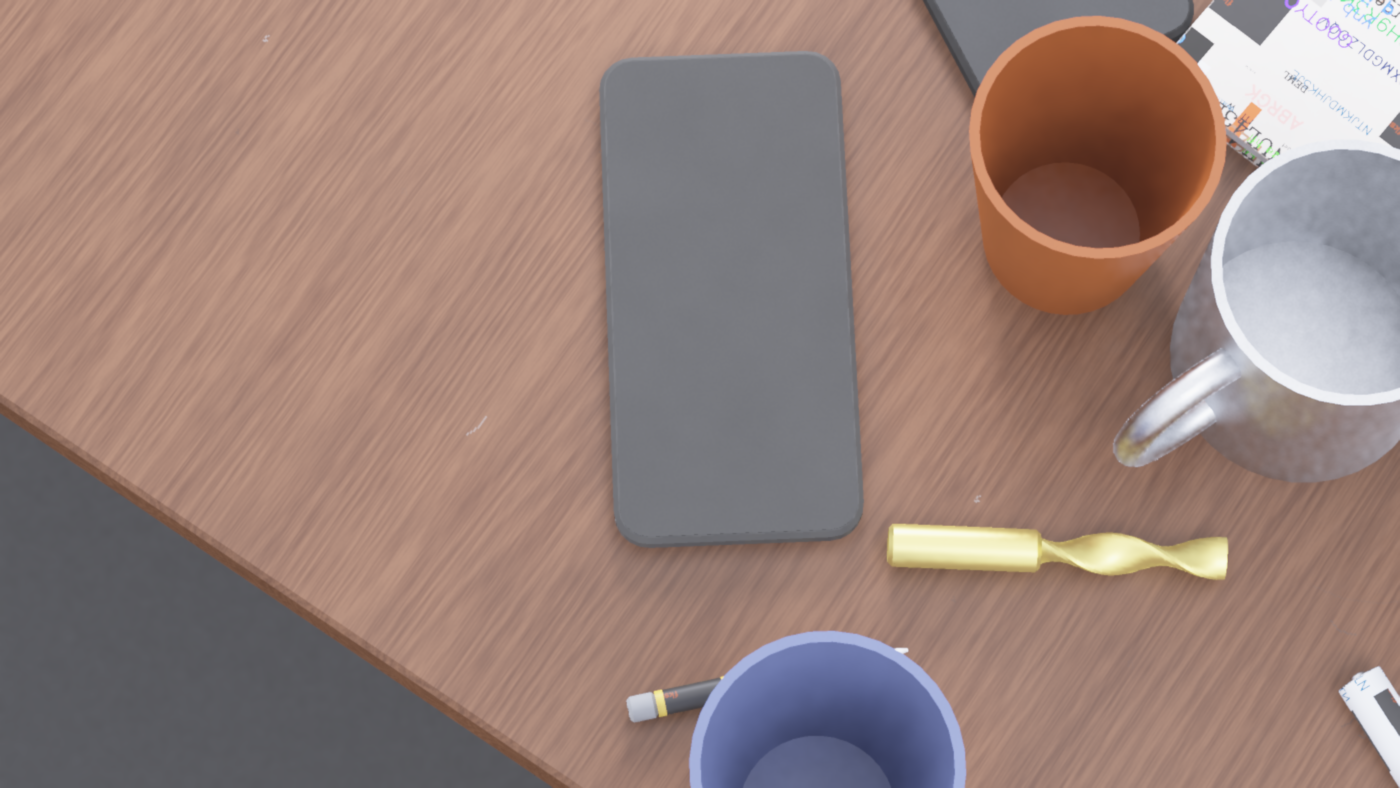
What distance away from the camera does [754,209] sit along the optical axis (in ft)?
3.508

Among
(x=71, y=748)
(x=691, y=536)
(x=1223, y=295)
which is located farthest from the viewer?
(x=71, y=748)

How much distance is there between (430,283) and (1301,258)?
0.888ft

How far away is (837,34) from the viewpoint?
1.094 meters

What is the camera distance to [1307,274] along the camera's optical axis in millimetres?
1068

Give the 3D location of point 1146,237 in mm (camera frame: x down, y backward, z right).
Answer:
(-48, -1061, 138)

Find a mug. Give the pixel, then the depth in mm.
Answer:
(1298, 316), 1064 mm

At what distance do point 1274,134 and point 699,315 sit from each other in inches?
7.41

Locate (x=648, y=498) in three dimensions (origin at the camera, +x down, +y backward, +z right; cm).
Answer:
(3.2, -104.5, -1.6)

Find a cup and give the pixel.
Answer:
(1090, 158)

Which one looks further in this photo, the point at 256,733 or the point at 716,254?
the point at 256,733

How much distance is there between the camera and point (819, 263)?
1.065 m

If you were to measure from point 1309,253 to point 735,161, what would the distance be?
181 mm

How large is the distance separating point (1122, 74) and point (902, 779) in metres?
0.218

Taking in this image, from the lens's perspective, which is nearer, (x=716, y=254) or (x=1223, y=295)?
(x=1223, y=295)

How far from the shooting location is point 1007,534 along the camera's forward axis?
1.038 m

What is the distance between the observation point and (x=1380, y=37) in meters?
1.082

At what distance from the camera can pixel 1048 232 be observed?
1072mm

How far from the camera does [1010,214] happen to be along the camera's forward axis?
38.64 inches
